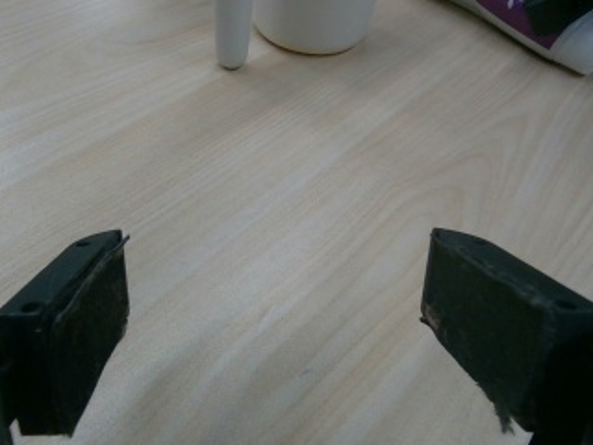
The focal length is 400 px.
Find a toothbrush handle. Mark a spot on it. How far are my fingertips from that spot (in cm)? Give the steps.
Where the fingertips would meet: at (279, 249), depth: about 11.4 cm
Toothbrush handle: at (238, 43), depth: about 21.0 cm
Forward = object depth - fingertip depth = 21.0 - 11.4 = 9.6 cm
Right of the fingertips: about -1.3 cm
Down from the fingertips: about -10.1 cm
Straight-line distance = sqrt(forward^2 + right^2 + down^2) = sqrt(9.6^2 + (-1.3)^2 + (-10.1)^2) = 14.0 cm
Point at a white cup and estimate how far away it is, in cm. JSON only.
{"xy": [314, 26], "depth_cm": 22.0}
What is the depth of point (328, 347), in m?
0.131
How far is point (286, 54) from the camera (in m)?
0.235
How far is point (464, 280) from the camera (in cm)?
8.1
